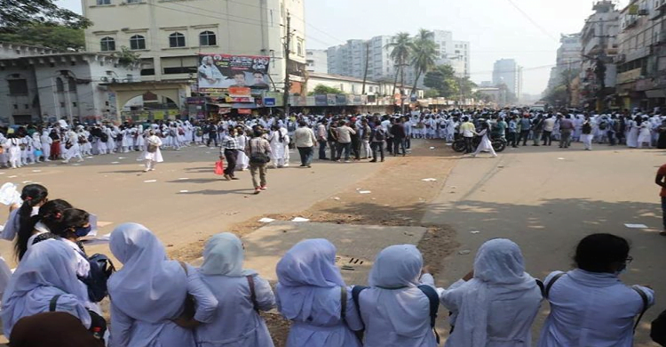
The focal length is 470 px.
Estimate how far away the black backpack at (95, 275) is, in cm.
315.0
